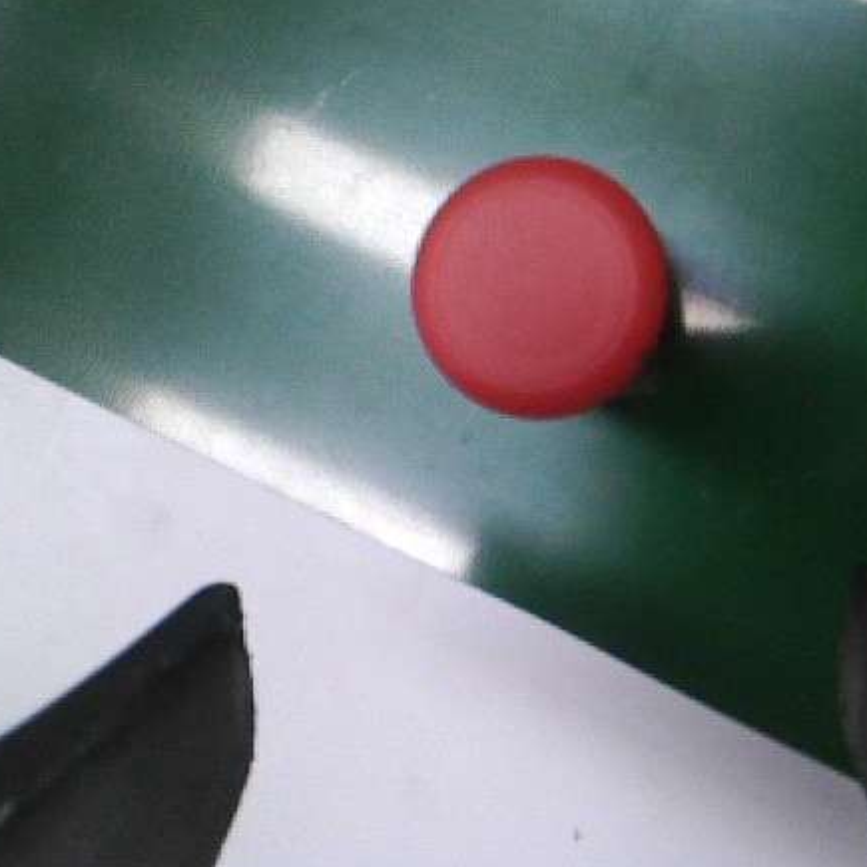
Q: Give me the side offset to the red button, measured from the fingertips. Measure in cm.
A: Left by 0.3 cm
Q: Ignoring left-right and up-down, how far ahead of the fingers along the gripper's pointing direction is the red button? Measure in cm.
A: 1.6 cm
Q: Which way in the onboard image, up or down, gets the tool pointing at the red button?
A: Up
